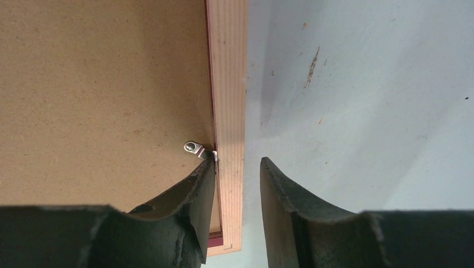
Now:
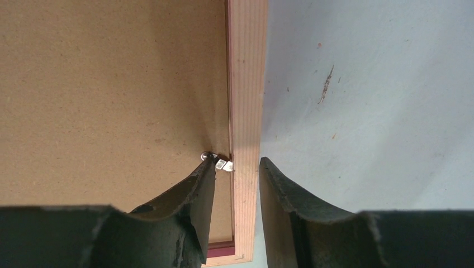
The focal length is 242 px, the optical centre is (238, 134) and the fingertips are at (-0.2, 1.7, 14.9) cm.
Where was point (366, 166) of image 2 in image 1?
[353, 151]
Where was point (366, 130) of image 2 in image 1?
[352, 114]
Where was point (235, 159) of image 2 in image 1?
[219, 148]
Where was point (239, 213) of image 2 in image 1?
[226, 203]
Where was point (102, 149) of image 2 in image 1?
[75, 143]
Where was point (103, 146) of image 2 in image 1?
[76, 139]
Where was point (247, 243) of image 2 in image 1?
[235, 233]
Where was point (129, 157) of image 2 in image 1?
[106, 150]
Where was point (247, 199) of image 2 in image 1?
[234, 189]
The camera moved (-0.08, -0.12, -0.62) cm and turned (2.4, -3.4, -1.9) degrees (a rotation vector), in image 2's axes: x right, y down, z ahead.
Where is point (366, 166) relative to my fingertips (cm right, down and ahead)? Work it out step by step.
Same point in image 1: (353, 151)
Lens distortion: small
Without the rotation = (353, 151) rotated by (-2.4, 3.4, 1.9) degrees = (371, 166)
Disparity in x = 371 - 366 = 5 px, too small to triangulate
Depth: about 18.7 cm
Right of the camera = (x - centre x) * depth / focal length = (366 - 238) * 18.7 / 242 = 9.9 cm
Down from the camera = (y - centre y) * depth / focal length = (166 - 134) * 18.7 / 242 = 2.5 cm
Offset = (right, down, depth) - fingertips = (9.9, 2.5, 18.7) - (-0.2, 1.7, 14.9) = (10.1, 0.8, 3.8) cm
Would the fingertips close on that exact spot? no
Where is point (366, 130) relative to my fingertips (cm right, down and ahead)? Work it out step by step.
Same point in image 1: (352, 114)
Lens distortion: small
Without the rotation = (352, 114) rotated by (-2.4, 3.4, 1.9) degrees = (370, 128)
Disparity in x = 370 - 366 = 4 px, too small to triangulate
Depth: about 16.6 cm
Right of the camera = (x - centre x) * depth / focal length = (366 - 238) * 16.6 / 242 = 8.8 cm
Down from the camera = (y - centre y) * depth / focal length = (130 - 134) * 16.6 / 242 = -0.3 cm
Offset = (right, down, depth) - fingertips = (8.8, -0.3, 16.6) - (-0.2, 1.7, 14.9) = (9.0, -2.0, 1.7) cm
Would the fingertips close on that exact spot? no
